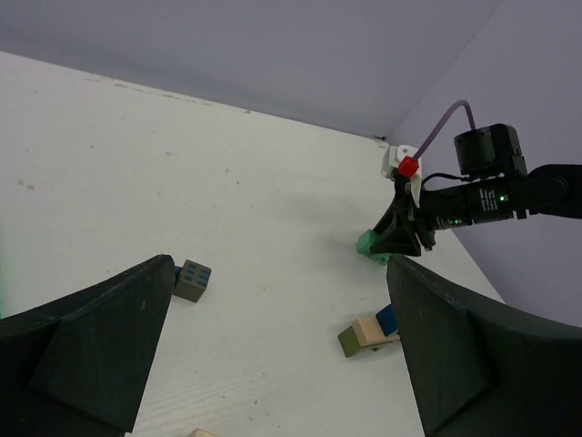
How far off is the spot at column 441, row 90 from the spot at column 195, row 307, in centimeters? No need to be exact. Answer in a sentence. My estimate is 81 cm.
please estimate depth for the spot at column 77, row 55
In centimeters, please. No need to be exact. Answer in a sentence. The camera is 53 cm from the spot at column 77, row 55.
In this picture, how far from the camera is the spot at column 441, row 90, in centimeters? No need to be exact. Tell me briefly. Roughly 88 cm.
